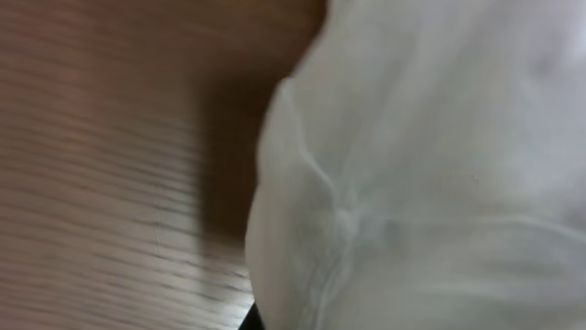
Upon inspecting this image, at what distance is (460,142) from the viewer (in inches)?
4.18

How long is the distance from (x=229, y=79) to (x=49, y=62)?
0.161 feet

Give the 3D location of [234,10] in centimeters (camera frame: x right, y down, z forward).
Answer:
(-1.6, -4.1, 9.6)

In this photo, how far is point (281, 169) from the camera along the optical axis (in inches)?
4.06

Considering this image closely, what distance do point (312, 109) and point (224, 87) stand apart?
0.03m

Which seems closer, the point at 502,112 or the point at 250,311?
the point at 250,311

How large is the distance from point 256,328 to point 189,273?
0.164ft

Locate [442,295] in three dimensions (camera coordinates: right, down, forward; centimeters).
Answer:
(4.7, 4.2, 11.1)

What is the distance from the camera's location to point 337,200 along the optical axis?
0.11m

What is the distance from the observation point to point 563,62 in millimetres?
104

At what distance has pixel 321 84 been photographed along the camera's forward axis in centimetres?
9.8

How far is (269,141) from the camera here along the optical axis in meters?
0.10

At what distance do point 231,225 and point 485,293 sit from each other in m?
0.08

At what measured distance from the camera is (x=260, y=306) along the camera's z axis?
2.94 inches

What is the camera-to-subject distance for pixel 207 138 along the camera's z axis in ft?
0.33

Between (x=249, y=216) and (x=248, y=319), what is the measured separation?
0.04 m

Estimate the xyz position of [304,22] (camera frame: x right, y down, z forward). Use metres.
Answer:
(0.003, -0.039, 0.097)

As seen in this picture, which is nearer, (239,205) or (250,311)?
(250,311)

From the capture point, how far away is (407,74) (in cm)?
10.0
